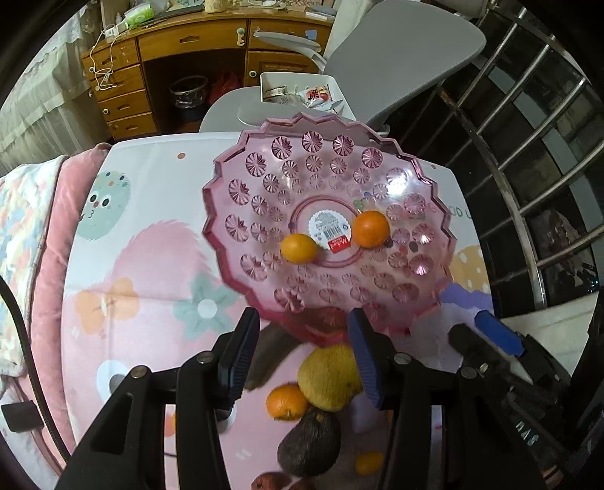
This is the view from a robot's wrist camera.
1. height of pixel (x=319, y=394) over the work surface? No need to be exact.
Roughly 55 mm
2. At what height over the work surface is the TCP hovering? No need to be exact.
Roughly 112 mm
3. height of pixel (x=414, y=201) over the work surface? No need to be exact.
Roughly 43 mm
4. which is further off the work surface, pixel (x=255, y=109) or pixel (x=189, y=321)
Pixel (x=255, y=109)
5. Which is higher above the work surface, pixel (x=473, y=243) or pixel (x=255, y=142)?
Pixel (x=255, y=142)
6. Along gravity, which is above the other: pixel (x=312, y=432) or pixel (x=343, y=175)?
Pixel (x=312, y=432)
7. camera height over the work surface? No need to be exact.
Roughly 244 mm
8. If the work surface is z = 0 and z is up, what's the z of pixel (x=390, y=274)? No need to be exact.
Roughly 24 mm
